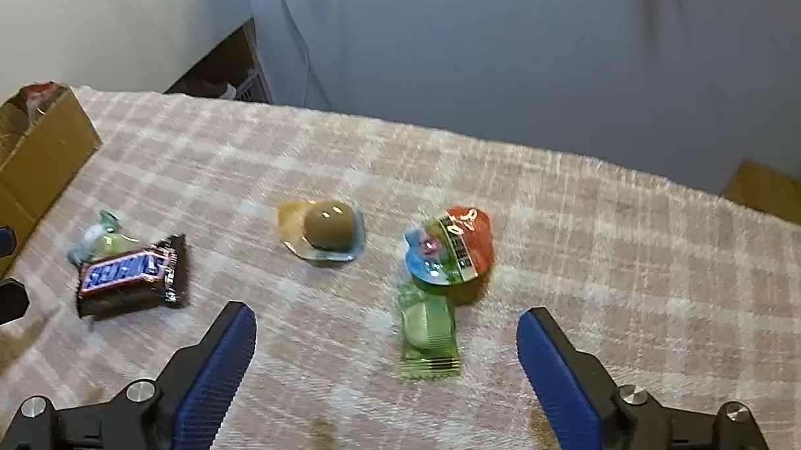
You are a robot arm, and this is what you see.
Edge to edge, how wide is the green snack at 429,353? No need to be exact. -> 2 centimetres
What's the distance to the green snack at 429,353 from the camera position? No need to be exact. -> 16 centimetres
